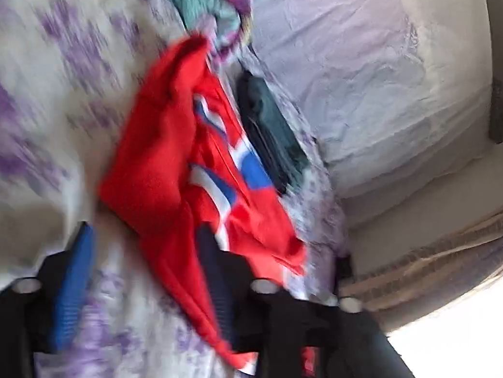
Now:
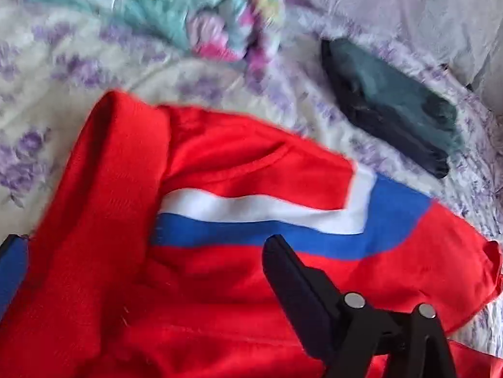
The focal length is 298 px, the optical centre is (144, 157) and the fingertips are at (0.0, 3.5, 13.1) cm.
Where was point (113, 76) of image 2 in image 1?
[161, 17]
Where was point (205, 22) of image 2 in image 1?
[210, 20]
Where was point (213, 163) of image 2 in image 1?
[209, 94]
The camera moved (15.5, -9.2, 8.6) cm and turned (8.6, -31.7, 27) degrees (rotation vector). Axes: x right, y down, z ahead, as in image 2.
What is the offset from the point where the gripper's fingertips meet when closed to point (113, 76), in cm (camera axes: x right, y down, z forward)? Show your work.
Match in image 1: (161, 17)
Lens distortion: significant, but it mostly cancels in the depth
Corrected for the turn = (161, 17) rotated by (-8.6, 31.7, -27) degrees = (270, 21)
Shift in x = 270 − 113 = 157 px
Pixels from centre = 270 − 144 = 126 px
Depth = (focal length × move right − pixels from centre × move ahead) ÷ shift = (298 × 15.5 − 126 × 8.6) ÷ 157 = (4619 − 1083.6) ÷ 157 = 3535.4 ÷ 157 = 22.5 cm
Right of the camera ≈ -2.4 cm
Down from the camera ≈ -6.3 cm
From the fingertips = (right, down, depth) − fingertips = (-2.4, -6.3, 22.5) − (0.0, 3.5, 13.1) = (-2.4, -9.8, 9.4) cm
Would the fingertips close on that exact spot? no
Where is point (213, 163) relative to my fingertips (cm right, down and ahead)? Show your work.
Match in image 1: (209, 94)
Lens distortion: small
Corrected for the turn = (209, 94) rotated by (-8.6, 31.7, -27) degrees = (376, 53)
Shift in x = 376 − 213 = 163 px
Pixels from centre = 376 − 144 = 232 px
Depth = (focal length × move right − pixels from centre × move ahead) ÷ shift = (298 × 15.5 − 232 × 8.6) ÷ 163 = (4619 − 1995.2) ÷ 163 = 2623.8 ÷ 163 = 16.1 cm
Right of the camera = (x − centre x) × depth ÷ focal length = (213 − 144) × 16.1 ÷ 298 = 3.7 cm
Down from the camera = (y − centre y) × depth ÷ focal length = (163 − 157) × 16.1 ÷ 298 = 0.3 cm
From the fingertips = (right, down, depth) − fingertips = (3.7, 0.3, 16.1) − (0.0, 3.5, 13.1) = (3.7, -3.2, 3.0) cm
Would the fingertips close on that exact spot? no
